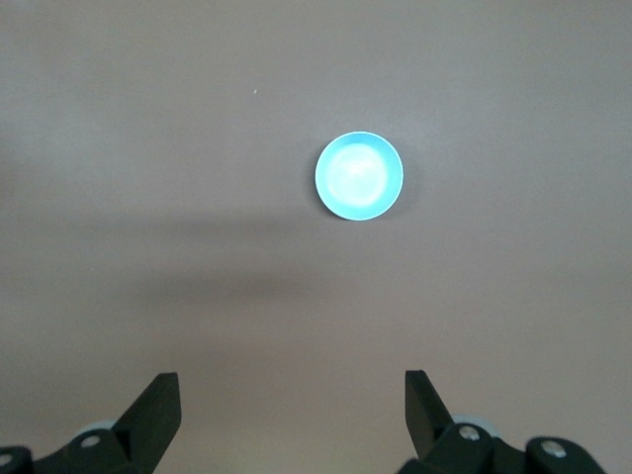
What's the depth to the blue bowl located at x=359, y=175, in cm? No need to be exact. 56 cm
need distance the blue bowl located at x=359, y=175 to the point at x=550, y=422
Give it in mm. 514 mm
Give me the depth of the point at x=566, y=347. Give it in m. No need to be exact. 0.60 m
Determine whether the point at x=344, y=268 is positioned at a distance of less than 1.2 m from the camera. yes
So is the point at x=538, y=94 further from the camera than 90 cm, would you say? no
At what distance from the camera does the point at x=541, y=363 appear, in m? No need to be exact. 0.61 m
